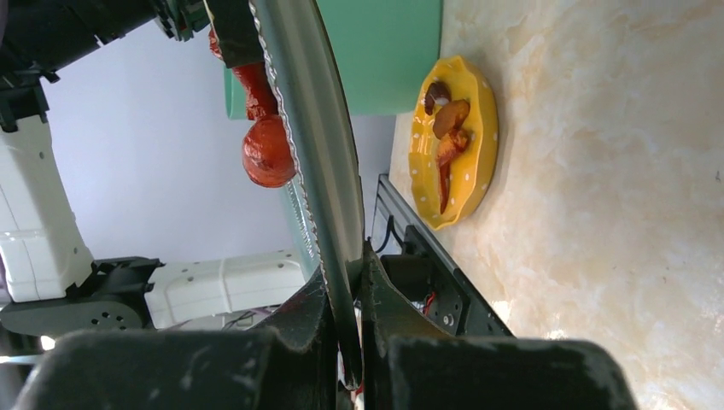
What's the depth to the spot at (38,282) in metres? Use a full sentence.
The spot at (38,282) sits 0.37 meters from the camera.
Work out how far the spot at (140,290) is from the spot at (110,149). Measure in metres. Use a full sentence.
From the spot at (140,290) to the spot at (110,149) it is 0.37 meters.
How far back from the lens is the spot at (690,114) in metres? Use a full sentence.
Relative to the camera, the spot at (690,114) sits at a depth of 0.19 meters.
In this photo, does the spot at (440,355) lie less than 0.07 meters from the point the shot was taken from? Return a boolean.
true
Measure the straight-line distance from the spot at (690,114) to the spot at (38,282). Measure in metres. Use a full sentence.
The estimated distance from the spot at (38,282) to the spot at (690,114) is 0.54 meters.
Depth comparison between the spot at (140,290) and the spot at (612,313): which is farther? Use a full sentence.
Of the two, the spot at (140,290) and the spot at (612,313), the farther is the spot at (140,290).
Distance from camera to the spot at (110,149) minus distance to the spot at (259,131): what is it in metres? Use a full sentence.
Behind the spot at (259,131), at a greater camera distance, sits the spot at (110,149), by 0.47 meters.
